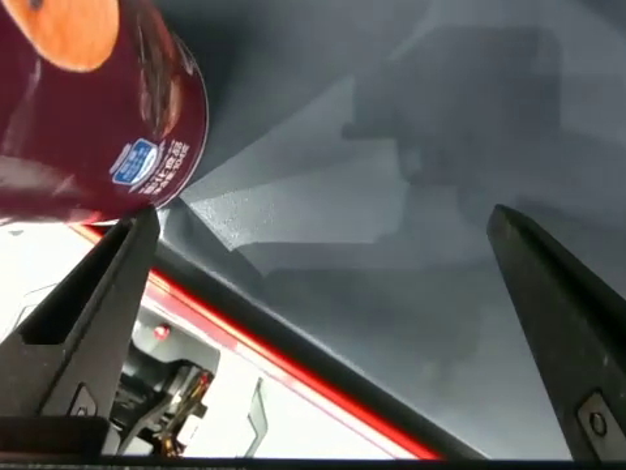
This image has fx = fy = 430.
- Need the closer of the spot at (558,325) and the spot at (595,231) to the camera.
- The spot at (558,325).
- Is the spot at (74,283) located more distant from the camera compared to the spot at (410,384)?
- No.
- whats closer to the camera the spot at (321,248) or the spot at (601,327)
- The spot at (601,327).
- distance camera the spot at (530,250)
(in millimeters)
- 105 millimetres.
